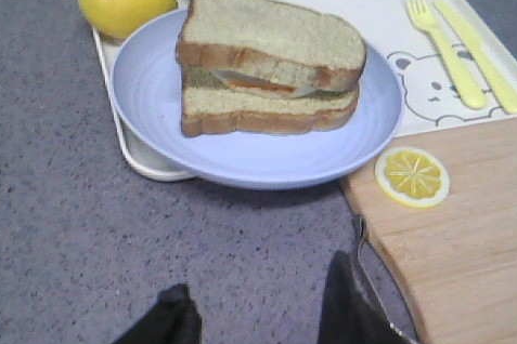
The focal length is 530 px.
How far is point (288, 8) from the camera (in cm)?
43.9
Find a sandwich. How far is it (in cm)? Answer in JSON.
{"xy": [271, 65], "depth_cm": 37.1}
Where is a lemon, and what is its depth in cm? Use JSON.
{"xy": [413, 177], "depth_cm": 39.7}
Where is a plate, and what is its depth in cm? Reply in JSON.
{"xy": [240, 159], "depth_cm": 38.4}
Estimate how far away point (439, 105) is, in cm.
47.5
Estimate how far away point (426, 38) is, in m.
0.53
